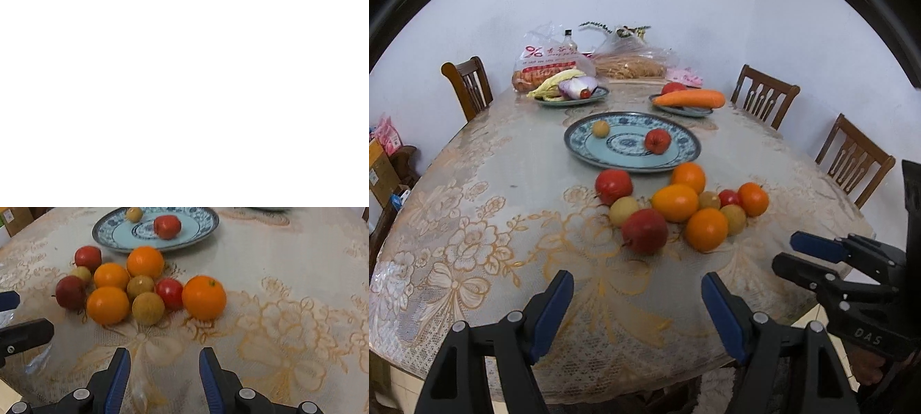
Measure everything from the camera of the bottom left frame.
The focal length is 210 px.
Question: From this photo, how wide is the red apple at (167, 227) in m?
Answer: Around 0.035m.

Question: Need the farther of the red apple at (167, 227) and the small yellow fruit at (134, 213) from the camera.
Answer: The small yellow fruit.

